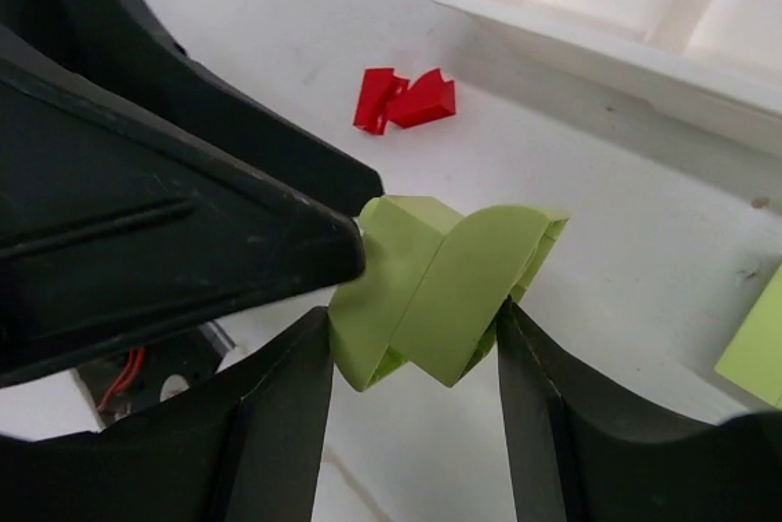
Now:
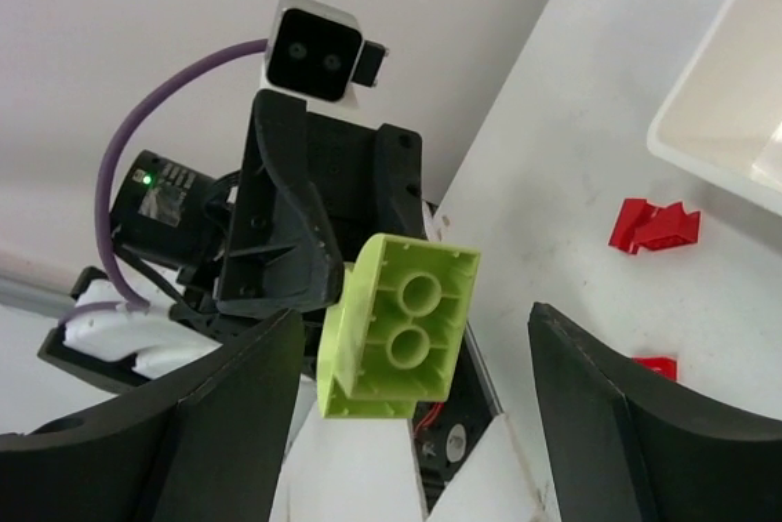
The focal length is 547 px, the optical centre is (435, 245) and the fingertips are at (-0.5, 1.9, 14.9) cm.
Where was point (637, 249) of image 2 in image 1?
[385, 127]
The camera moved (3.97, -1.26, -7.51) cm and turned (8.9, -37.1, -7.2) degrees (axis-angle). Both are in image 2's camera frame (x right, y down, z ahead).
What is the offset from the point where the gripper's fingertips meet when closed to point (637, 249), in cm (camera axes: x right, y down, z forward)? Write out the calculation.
Match in image 1: (385, 127)
Lens distortion: small
Corrected for the turn = (385, 127) rotated by (-8.9, 37.1, 7.2) degrees = (785, 223)
Disparity in x = 785 - 637 = 148 px
Pixels from centre = 785 - 435 = 350 px
Depth = (focal length * move right - pixels from centre * move ahead) / disparity = (547 * 3.97 - 350 * (-7.51)) / 148 = (2171.59 - (-2628.5)) / 148 = 4800.09 / 148 = 32.4 cm
Right of the camera = (x - centre x) * depth / focal length = (637 - 435) * 32.4 / 547 = 12.0 cm
Down from the camera = (y - centre y) * depth / focal length = (249 - 245) * 32.4 / 547 = 0.2 cm
From the fingertips = (right, down, depth) - fingertips = (12.0, 0.2, 32.4) - (-0.5, 1.9, 14.9) = (12.5, -1.7, 17.5) cm
Between the fingers? no
